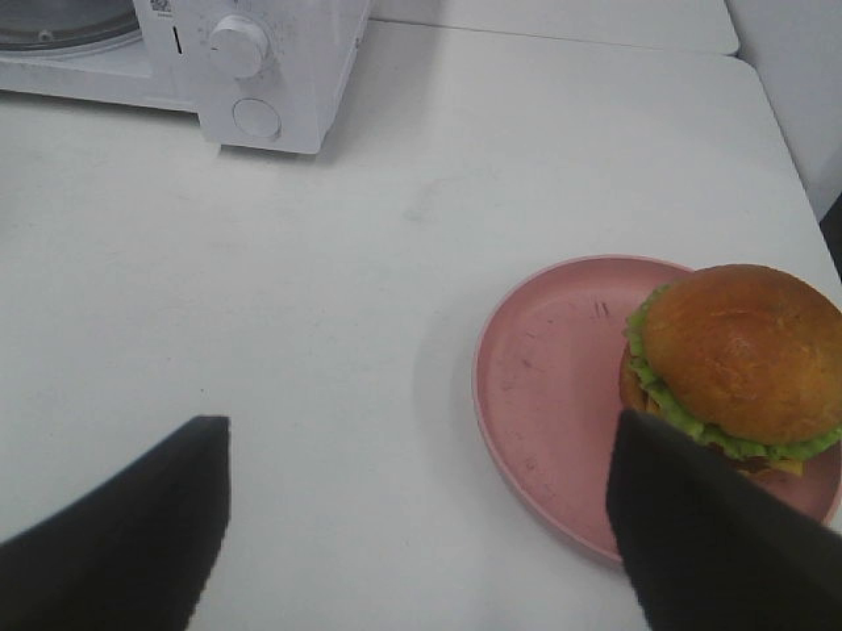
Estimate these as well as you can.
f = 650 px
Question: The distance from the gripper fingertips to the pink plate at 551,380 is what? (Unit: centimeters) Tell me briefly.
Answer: Approximately 30.2 cm.

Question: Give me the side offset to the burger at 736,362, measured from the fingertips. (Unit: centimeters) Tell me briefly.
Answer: From here, 15.5 cm right.

